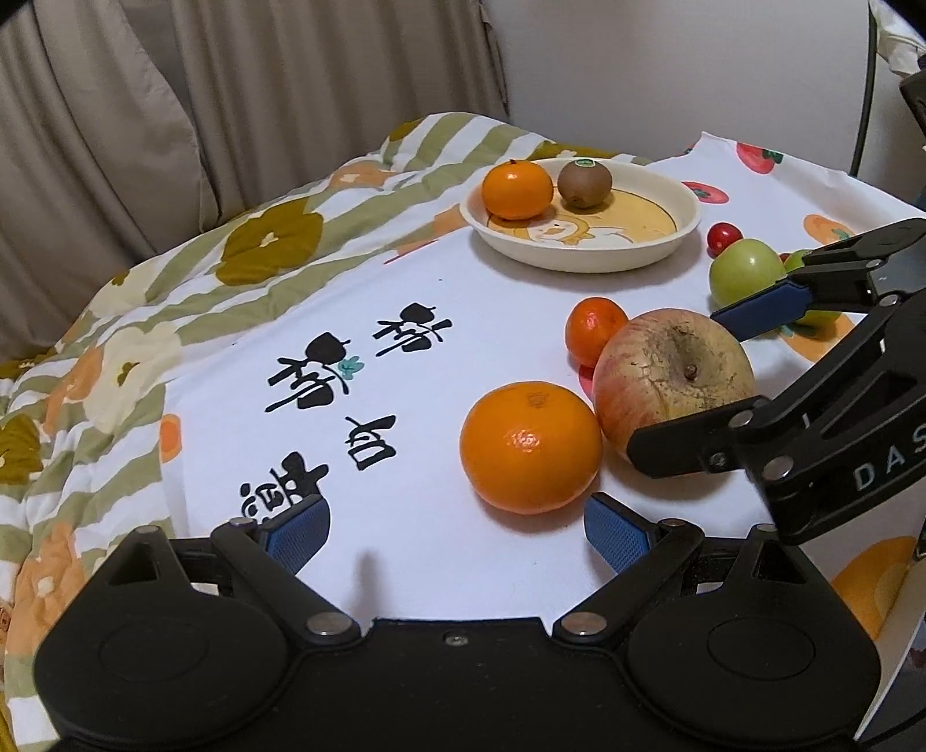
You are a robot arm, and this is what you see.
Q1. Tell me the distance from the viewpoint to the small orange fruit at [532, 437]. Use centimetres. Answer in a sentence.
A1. The camera is separated from the small orange fruit at [532, 437] by 15.6 centimetres.

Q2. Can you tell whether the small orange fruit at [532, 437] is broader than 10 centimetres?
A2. no

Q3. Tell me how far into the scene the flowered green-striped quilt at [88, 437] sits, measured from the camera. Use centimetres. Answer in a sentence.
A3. The estimated depth of the flowered green-striped quilt from the camera is 55.6 centimetres.

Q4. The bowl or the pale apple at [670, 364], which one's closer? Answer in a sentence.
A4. Looking at the pale apple at [670, 364] and the bowl, what sits nearer the lens is the pale apple.

